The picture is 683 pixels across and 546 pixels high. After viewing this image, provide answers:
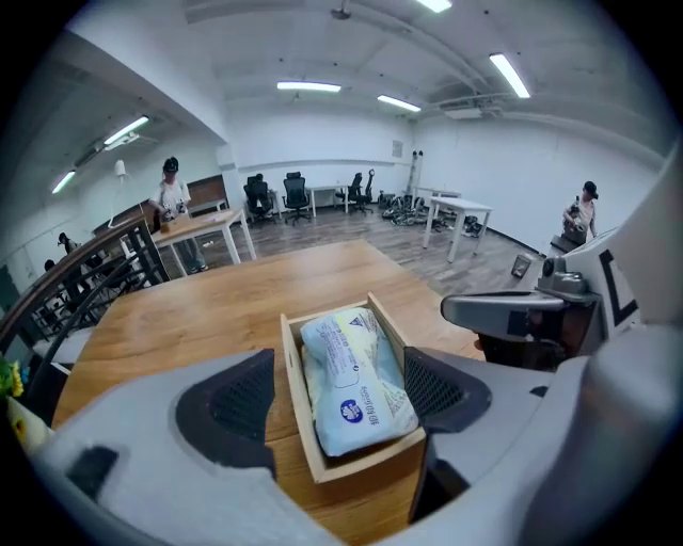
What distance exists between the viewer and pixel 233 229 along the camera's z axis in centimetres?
365.3

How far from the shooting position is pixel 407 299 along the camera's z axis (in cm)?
32.5

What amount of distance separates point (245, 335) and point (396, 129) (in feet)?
21.587

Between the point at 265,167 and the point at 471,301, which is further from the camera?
the point at 265,167

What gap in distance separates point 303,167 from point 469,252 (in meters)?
4.552

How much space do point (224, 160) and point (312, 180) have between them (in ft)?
8.103

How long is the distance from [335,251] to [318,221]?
3.452m

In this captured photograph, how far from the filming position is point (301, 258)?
1.600 feet

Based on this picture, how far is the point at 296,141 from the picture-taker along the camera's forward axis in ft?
11.799

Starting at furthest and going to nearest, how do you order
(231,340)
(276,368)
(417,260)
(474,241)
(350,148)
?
(350,148) > (474,241) > (417,260) > (231,340) > (276,368)

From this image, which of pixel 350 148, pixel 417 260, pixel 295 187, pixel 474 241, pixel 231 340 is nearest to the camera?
pixel 231 340

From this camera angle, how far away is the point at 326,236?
2883 millimetres

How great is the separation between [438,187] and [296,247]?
16.267 ft

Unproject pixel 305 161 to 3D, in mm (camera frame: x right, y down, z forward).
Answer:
(-1008, -3156, 4019)

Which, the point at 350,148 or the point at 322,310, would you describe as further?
the point at 350,148

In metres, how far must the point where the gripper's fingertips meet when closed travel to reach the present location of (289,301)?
0.247

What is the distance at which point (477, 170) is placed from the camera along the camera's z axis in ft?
10.285

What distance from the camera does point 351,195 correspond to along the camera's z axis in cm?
423.3

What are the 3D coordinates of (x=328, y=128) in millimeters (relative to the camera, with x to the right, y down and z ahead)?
(-367, -4053, 3650)

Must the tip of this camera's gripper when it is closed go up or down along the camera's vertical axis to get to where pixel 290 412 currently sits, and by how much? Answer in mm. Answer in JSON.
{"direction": "down", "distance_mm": 117}

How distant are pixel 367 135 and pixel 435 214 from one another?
125.52 inches

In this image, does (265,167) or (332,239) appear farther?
(265,167)

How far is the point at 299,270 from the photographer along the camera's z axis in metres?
0.428

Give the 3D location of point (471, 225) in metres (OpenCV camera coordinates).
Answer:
(3.161, -1.139, 3.234)

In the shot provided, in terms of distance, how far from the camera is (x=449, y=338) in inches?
9.28

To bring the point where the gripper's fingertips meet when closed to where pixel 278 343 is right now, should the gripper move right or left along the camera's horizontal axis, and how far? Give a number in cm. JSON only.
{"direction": "left", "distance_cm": 11.0}

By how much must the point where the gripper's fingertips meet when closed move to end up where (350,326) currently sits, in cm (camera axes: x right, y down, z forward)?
(0.2, 0.6, 6.0)
